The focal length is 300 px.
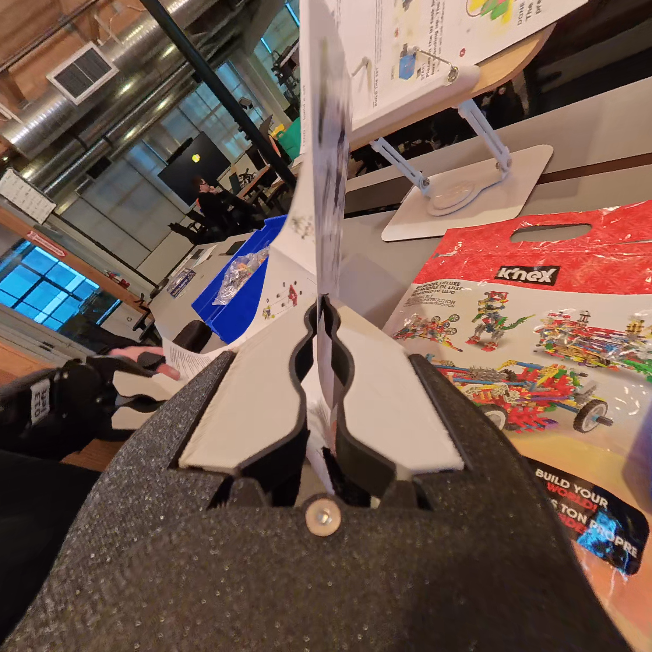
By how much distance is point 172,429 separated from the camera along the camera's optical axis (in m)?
0.07

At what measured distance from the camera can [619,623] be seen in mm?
136

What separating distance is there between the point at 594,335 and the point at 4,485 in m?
0.52

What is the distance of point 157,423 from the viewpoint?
72 millimetres

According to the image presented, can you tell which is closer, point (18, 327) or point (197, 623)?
point (197, 623)

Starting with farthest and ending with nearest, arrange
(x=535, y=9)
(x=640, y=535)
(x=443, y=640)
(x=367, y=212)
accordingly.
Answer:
(x=367, y=212) → (x=535, y=9) → (x=640, y=535) → (x=443, y=640)

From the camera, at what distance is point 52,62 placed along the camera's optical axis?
384.8 centimetres

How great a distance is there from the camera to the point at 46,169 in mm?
4943

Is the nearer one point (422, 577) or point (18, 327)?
point (422, 577)

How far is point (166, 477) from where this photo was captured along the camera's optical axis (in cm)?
6.1

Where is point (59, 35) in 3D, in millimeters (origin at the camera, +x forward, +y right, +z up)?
(3779, -3380, 3695)

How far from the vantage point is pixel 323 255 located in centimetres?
13.2

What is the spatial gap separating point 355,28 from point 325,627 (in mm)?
577

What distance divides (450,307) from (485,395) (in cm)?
11.5

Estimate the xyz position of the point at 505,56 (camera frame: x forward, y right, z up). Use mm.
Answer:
(267, 161, 242)

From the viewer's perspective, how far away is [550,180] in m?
0.37

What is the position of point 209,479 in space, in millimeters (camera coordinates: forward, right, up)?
(61, -24, -31)

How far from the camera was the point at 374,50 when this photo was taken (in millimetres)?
385

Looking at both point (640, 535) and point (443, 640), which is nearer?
point (443, 640)

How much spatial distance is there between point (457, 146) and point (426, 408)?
2.175ft

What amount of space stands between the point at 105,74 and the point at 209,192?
1721 millimetres

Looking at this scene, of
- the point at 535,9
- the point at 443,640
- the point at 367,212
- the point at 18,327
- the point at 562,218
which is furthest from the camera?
the point at 18,327
